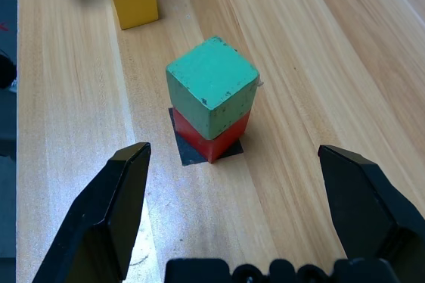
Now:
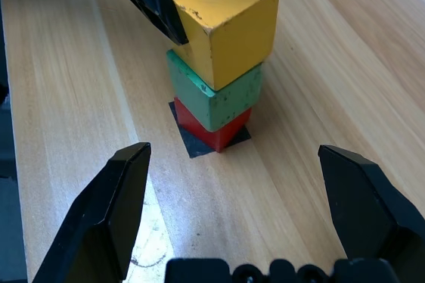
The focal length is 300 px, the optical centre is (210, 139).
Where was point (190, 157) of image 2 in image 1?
[183, 164]
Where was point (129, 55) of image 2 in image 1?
[136, 56]
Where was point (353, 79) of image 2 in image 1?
[350, 105]
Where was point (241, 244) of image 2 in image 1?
[220, 254]
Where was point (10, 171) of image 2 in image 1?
[10, 151]
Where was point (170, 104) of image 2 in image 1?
[169, 109]
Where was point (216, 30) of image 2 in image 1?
moved
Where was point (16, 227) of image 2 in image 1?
[11, 201]
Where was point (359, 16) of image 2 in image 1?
[365, 42]
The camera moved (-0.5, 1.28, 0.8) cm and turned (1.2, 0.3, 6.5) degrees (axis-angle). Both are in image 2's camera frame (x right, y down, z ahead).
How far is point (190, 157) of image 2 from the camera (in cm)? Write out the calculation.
In image 1: (183, 164)
Lens distortion: small
Without the rotation = (183, 164) rotated by (-1.2, -0.3, -6.5) degrees = (185, 173)
Shift in y = 173 - 157 = 16 px
Pixels from centre = 173 - 139 = 34 px
Depth = (focal length * move down - pixels from centre * move ahead) / shift = (300 * 1.28 - 34 * 0.8) / 16 = (384 - 27.2) / 16 = 356.8 / 16 = 22.3 cm
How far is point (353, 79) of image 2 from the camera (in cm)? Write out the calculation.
In image 1: (350, 105)
Lens distortion: small
Without the rotation = (350, 105) rotated by (-1.2, -0.3, -6.5) degrees = (343, 96)
Shift in y = 96 - 79 = 17 px
Pixels from centre = 96 - 139 = -43 px
Depth = (focal length * move down - pixels from centre * move ahead) / shift = (300 * 1.28 - (-43) * 0.8) / 17 = (384 - (-34.4)) / 17 = 418.4 / 17 = 24.6 cm
